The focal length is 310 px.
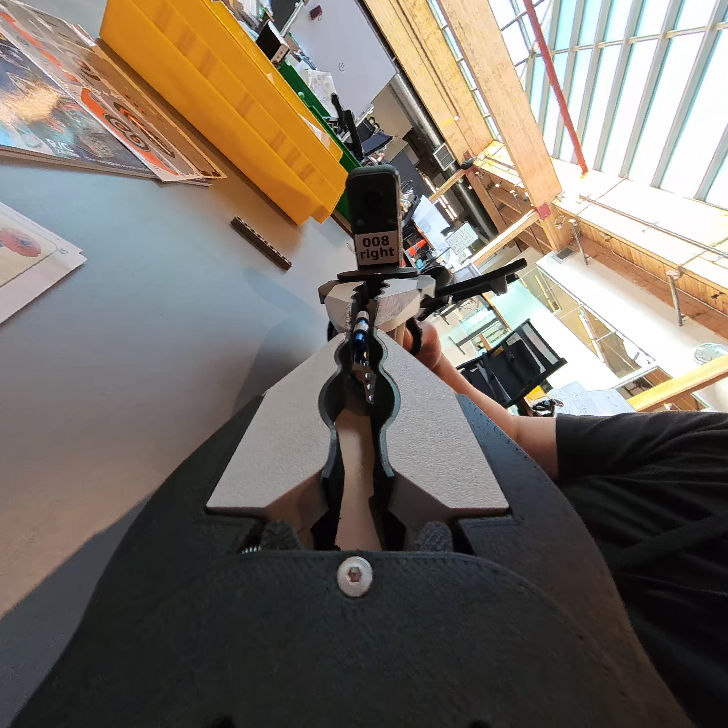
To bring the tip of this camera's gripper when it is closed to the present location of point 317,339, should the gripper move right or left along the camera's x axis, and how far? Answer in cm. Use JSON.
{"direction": "left", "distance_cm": 4.6}

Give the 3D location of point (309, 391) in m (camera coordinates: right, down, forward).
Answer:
(-0.017, 0.009, 0.097)

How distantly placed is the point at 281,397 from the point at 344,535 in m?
0.134

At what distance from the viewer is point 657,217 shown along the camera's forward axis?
187.51 inches

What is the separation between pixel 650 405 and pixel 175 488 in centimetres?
502.4

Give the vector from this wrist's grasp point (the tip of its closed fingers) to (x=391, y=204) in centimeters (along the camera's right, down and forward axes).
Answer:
(2.4, -12.2, 10.8)

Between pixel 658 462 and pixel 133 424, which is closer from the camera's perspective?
pixel 133 424

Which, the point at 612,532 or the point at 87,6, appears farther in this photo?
the point at 87,6

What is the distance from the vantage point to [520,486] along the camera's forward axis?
0.223 ft

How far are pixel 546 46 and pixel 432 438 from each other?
294.01 inches

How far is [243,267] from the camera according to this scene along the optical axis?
0.277 m

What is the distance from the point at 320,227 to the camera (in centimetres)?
55.1

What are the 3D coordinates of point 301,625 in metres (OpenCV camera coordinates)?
(-0.009, 0.038, 0.045)

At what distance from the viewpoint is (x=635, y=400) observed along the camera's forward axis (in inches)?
149.86

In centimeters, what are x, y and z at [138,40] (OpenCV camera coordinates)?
(-23.5, -33.7, 31.8)

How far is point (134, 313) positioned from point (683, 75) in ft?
23.472

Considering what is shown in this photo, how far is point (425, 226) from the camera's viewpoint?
4306mm

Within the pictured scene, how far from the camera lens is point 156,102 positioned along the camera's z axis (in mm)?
331

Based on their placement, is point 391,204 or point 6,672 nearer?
point 6,672

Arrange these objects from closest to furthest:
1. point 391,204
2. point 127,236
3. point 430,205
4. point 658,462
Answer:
point 127,236
point 391,204
point 658,462
point 430,205

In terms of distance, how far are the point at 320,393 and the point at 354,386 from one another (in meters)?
0.210

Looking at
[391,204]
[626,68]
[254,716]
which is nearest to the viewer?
[254,716]

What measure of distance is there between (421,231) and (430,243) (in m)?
0.213

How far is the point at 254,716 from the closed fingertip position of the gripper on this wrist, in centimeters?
12.9

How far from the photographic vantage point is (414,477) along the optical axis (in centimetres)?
7.0

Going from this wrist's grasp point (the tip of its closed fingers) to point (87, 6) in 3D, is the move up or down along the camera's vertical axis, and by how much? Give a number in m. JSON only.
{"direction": "up", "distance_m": 0.383}

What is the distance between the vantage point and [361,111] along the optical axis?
3171 millimetres
